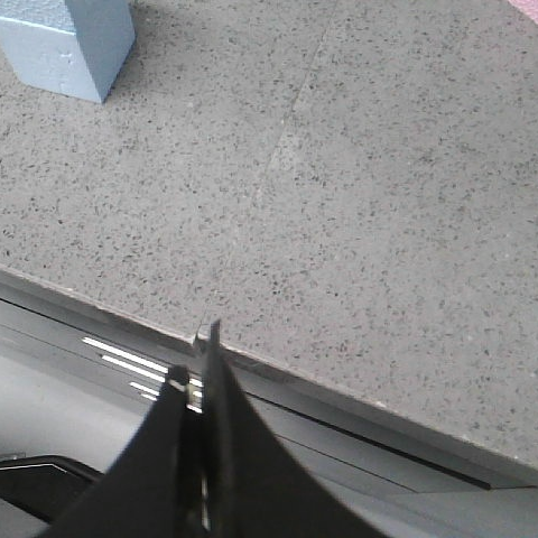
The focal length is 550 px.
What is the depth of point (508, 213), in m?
0.302
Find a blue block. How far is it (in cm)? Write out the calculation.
Pixel: (66, 47)
Edge pixels: (5, 51), (128, 51)
Span in the image = 128 - 5 = 123 px
Physical span ≈ 7.7 cm
Distance from the camera = focal length × physical span / span in the image = 550 × 7.7 / 123 = 34.4 cm
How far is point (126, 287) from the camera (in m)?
0.307
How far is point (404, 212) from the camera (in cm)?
30.8
